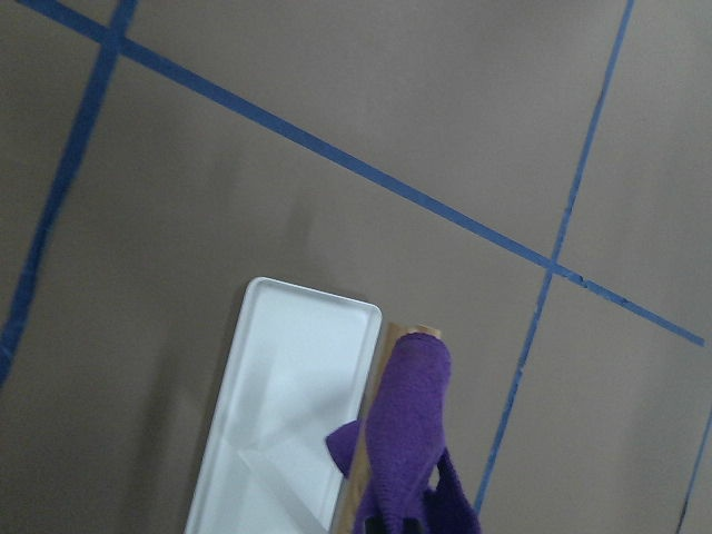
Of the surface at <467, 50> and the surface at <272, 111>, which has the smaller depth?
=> The surface at <272, 111>.
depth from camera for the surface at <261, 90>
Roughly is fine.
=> 34 cm.
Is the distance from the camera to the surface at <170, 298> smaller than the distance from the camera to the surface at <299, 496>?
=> Yep.
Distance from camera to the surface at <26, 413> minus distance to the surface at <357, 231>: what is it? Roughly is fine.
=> -9 cm.
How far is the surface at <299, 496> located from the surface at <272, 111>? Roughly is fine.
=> 28 cm.
